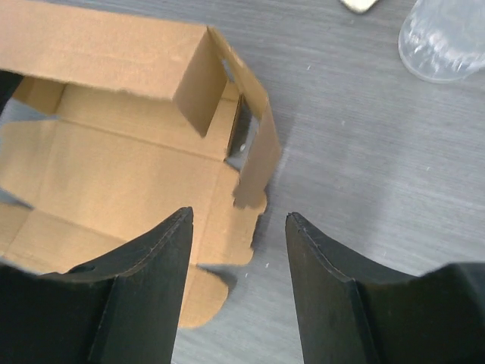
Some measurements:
In the photo, the bottle is found to the right of the gripper.
In the photo, the box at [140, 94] is found to the left of the gripper.
The forward distance from the fingertips along the gripper's axis to the box is 0.050 m.
